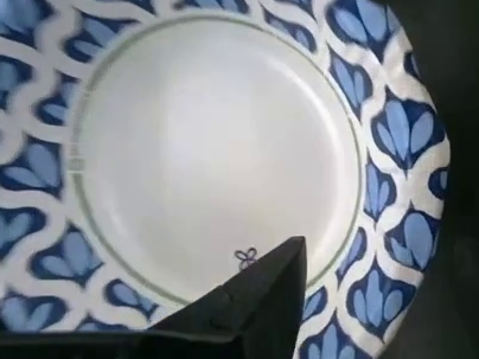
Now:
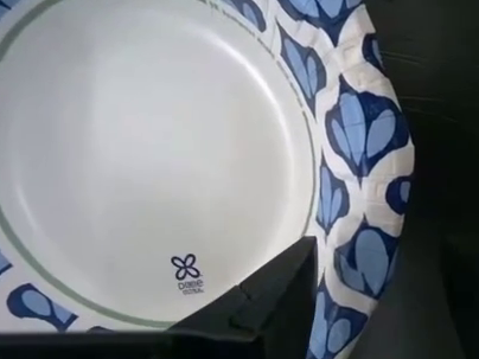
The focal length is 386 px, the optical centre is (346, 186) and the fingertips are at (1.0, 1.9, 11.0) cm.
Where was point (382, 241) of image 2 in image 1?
[426, 222]
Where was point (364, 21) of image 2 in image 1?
[404, 42]
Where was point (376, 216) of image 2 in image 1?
[421, 201]
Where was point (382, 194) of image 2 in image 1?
[425, 183]
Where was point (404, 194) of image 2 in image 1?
[443, 183]
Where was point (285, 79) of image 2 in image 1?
[332, 91]
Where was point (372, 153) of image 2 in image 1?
[416, 149]
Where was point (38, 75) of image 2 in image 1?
[123, 101]
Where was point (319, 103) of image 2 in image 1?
[365, 110]
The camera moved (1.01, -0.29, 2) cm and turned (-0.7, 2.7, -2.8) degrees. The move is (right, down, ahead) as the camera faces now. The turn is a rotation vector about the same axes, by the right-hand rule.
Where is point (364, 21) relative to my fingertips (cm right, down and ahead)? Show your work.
In image 1: (404, 42)
Lens distortion: small
With the camera's turn undone = (404, 42) rotated by (0.7, -2.7, 2.8) degrees = (393, 40)
Shift in x = 393 - 364 = 29 px
Pixels from centre = 393 - 346 = 47 px
Depth = (focal length * move right - pixels from centre * move ahead) / shift = (386 * 1.01 - 47 * 2) / 29 = (389.86 - 94) / 29 = 295.86 / 29 = 10.2 cm
Right of the camera = (x - centre x) * depth / focal length = (364 - 346) * 10.2 / 386 = 0.5 cm
Down from the camera = (y - centre y) * depth / focal length = (21 - 186) * 10.2 / 386 = -4.4 cm
Offset = (right, down, depth) - fingertips = (0.5, -4.4, 10.2) - (1.0, 1.9, 11.0) = (-0.5, -6.3, -0.8) cm
Is that point where the fingertips would close? no
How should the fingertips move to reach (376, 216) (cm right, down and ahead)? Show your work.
In image 1: (421, 201)
Lens distortion: small
With the camera's turn undone = (421, 201) rotated by (0.7, -2.7, 2.8) degrees = (402, 199)
Shift in x = 402 - 376 = 26 px
Pixels from centre = 402 - 346 = 56 px
Depth = (focal length * move right - pixels from centre * move ahead) / shift = (386 * 1.01 - 56 * 2) / 26 = (389.86 - 112) / 26 = 277.86 / 26 = 10.7 cm
Right of the camera = (x - centre x) * depth / focal length = (376 - 346) * 10.7 / 386 = 0.8 cm
Down from the camera = (y - centre y) * depth / focal length = (216 - 186) * 10.7 / 386 = 0.8 cm
Offset = (right, down, depth) - fingertips = (0.8, 0.8, 10.7) - (1.0, 1.9, 11.0) = (-0.2, -1.1, -0.3) cm
Is that point where the fingertips would close? maybe
